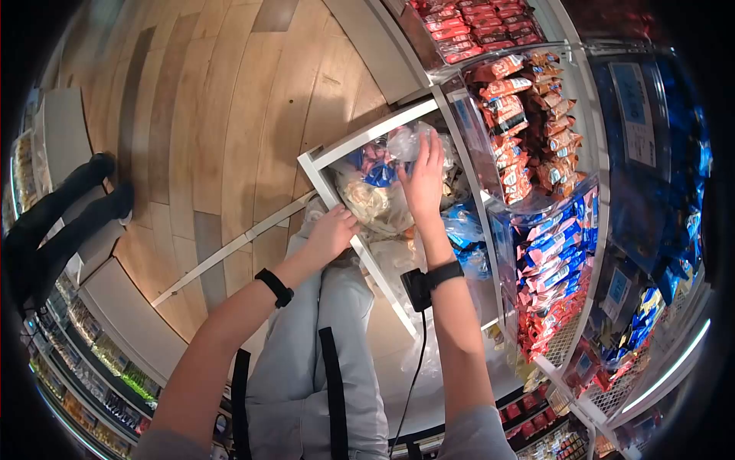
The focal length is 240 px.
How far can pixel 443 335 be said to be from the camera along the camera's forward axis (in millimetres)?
298

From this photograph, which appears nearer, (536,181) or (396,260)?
(536,181)

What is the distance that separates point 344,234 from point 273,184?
1.724 ft

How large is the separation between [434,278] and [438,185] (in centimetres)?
15.8

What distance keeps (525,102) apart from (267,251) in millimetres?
978

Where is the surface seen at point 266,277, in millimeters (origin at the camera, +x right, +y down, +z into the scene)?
(-142, 69, 329)

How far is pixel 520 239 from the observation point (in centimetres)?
35.5

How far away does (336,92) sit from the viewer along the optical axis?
0.716 metres

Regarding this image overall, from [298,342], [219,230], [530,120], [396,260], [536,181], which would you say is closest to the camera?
[530,120]

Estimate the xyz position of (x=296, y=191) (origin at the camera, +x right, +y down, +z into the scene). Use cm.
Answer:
(-24.5, -15.0, 85.7)

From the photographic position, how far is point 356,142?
41.6cm

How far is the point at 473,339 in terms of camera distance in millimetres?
264

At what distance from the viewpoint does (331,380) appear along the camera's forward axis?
396 millimetres

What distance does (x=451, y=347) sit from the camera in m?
0.277

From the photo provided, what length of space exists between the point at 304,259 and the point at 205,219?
0.748 m

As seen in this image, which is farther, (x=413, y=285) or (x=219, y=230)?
(x=219, y=230)

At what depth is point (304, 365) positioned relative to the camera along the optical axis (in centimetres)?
41.4

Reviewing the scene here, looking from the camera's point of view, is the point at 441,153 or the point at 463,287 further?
the point at 441,153

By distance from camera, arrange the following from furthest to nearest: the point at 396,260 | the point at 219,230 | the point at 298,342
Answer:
1. the point at 219,230
2. the point at 396,260
3. the point at 298,342

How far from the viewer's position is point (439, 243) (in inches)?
13.39

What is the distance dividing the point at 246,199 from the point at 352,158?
1.845 ft

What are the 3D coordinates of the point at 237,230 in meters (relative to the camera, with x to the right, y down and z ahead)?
(-0.521, -0.005, 0.893)

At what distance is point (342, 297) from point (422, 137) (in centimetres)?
37.2
